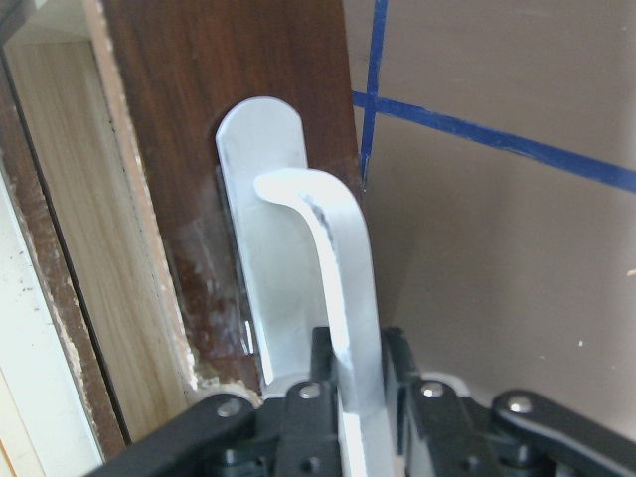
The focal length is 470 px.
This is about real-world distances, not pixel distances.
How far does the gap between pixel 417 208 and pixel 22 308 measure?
22.9cm

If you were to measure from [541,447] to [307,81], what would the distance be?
10.9cm

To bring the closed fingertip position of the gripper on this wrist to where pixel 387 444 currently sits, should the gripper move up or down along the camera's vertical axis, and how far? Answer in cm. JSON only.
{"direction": "down", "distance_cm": 2.3}

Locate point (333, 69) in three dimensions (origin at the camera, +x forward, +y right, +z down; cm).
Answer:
(13.9, 0.2, -5.0)

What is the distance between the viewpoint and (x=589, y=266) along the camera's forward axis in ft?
0.77

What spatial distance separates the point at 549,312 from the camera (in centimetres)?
26.0

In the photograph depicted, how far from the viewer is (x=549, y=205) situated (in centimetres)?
24.0

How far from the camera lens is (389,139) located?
11.95 inches

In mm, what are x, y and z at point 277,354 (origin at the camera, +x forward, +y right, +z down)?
(142, -15, 36)

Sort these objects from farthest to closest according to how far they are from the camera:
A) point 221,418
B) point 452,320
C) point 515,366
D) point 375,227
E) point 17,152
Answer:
point 375,227 > point 452,320 > point 515,366 > point 17,152 > point 221,418

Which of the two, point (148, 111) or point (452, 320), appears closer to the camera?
point (148, 111)

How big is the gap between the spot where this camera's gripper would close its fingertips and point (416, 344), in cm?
20.0

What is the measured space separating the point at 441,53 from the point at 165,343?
0.740 feet

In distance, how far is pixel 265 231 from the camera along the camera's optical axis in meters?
0.13

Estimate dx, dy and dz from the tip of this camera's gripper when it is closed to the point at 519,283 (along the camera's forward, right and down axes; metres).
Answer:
(0.109, 0.100, -0.012)

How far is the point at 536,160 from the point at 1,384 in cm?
28.8

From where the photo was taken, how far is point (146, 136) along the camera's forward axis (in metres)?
0.11

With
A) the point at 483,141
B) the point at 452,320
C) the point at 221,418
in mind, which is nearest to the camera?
the point at 221,418

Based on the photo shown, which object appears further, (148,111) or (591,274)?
(591,274)

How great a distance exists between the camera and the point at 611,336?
0.24 meters

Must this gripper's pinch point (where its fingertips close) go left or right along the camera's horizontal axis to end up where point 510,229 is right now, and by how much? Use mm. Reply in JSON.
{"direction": "right", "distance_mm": 92}

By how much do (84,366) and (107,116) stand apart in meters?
0.13

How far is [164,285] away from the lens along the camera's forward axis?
12.8 centimetres

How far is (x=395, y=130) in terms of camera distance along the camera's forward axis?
0.30 meters

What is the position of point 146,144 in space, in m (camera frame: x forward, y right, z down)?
(0.113, -0.044, -0.023)

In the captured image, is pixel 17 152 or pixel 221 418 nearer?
pixel 221 418

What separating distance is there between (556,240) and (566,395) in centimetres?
9.5
